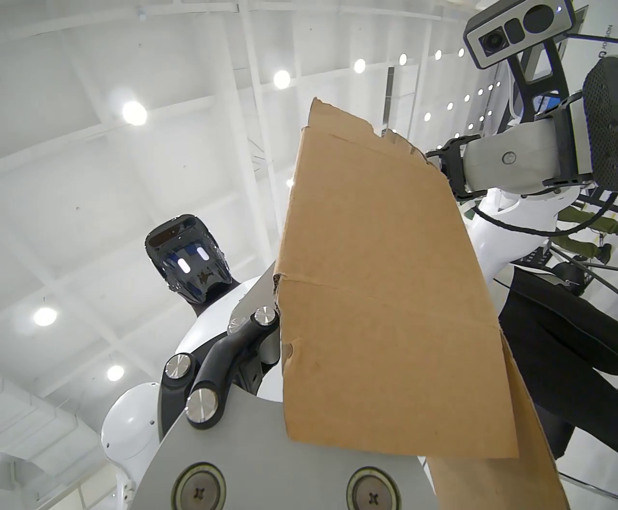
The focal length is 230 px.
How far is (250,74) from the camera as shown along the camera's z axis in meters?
2.67

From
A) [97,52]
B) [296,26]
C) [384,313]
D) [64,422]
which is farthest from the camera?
[64,422]

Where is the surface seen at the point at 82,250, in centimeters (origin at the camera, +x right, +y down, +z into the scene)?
(-251.7, -6.2, 267.5)

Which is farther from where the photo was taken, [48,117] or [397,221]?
[48,117]

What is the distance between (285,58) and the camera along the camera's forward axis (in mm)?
2788

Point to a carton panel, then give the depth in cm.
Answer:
(386, 314), 6.7 cm

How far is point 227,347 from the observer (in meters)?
0.08

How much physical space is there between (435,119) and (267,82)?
3.59m

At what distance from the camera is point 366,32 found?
3.11m

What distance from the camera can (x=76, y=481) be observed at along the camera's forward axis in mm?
3647

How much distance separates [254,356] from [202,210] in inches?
135.48

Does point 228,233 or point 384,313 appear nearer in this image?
point 384,313

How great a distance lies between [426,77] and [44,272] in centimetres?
640.6

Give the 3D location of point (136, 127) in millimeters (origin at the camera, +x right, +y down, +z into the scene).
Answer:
(-1723, -1384, 2429)

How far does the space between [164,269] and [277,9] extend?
3502 mm

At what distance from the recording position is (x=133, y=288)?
319.1cm

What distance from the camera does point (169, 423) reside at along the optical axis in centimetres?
6.6

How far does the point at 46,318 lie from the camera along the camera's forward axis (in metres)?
2.76
